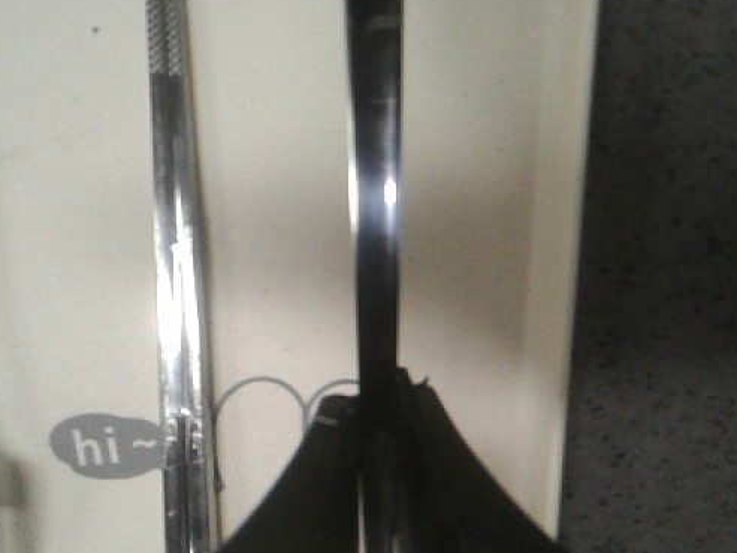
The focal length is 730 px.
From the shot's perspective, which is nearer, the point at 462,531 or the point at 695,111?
the point at 462,531

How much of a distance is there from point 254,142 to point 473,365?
0.077 m

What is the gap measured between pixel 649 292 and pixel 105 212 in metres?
0.134

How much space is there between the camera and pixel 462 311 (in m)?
0.182

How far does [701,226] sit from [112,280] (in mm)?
144

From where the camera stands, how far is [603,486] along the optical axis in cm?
19.2

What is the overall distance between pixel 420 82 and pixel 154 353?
9.4cm

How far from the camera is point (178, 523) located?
19.5 centimetres

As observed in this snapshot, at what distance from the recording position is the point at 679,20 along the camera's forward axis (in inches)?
6.59

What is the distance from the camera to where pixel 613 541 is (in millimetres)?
196

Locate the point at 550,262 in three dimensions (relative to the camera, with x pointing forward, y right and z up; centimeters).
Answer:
(17.3, 4.3, 0.3)

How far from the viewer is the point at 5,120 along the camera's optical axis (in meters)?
0.176

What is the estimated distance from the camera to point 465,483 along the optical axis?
0.086 meters

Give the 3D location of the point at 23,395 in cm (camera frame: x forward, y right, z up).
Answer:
(19.1, -8.9, -3.0)

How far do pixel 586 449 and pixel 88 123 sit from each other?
14.7 cm

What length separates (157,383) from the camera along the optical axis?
189 mm

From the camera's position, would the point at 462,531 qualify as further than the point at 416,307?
No

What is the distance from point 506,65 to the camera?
0.169 metres

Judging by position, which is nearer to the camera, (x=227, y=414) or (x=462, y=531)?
(x=462, y=531)

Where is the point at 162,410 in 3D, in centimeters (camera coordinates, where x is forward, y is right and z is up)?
(19.1, -5.3, -3.4)

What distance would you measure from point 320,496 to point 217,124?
11.4 cm
